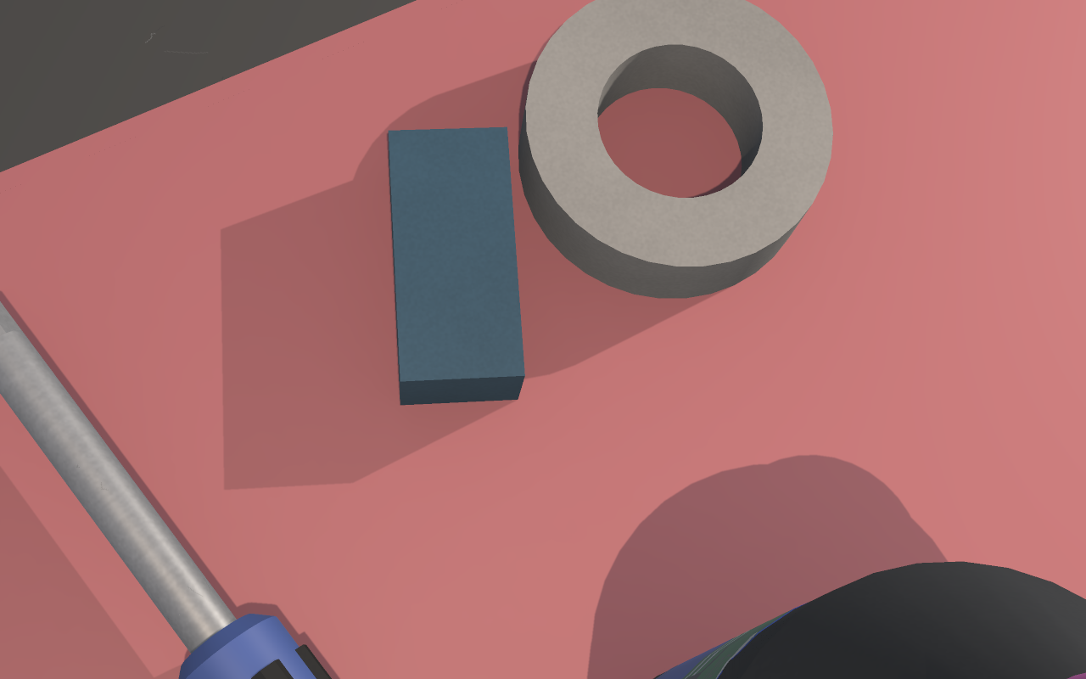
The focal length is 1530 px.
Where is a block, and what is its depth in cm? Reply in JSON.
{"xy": [455, 266], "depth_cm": 28.2}
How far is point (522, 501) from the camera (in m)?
0.288
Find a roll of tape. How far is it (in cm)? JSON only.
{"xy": [704, 66], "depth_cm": 30.3}
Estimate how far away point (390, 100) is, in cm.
30.9
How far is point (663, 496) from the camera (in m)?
0.290
